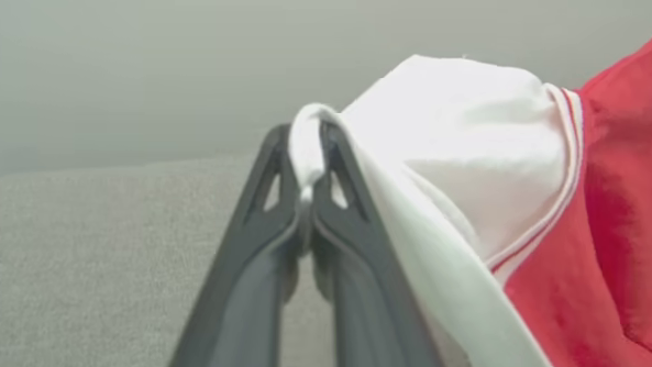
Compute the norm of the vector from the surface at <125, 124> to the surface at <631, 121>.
about 588mm
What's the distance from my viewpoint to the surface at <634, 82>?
about 323mm
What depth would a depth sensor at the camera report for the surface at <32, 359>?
about 316mm
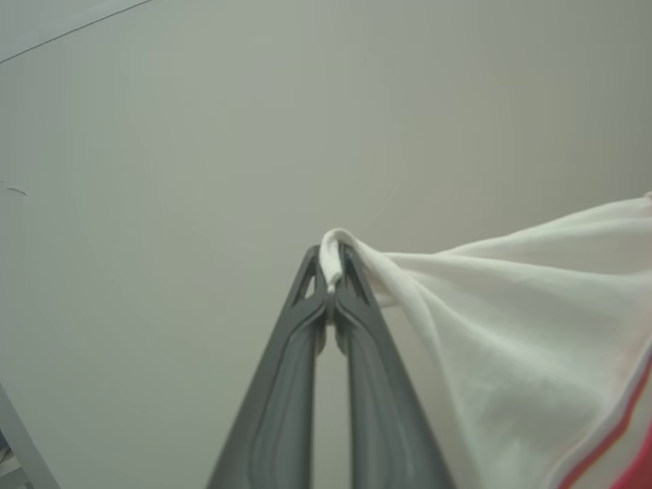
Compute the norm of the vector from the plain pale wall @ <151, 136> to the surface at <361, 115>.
about 243mm
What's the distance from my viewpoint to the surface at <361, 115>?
about 390mm
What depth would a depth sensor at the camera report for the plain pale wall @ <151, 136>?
about 364mm
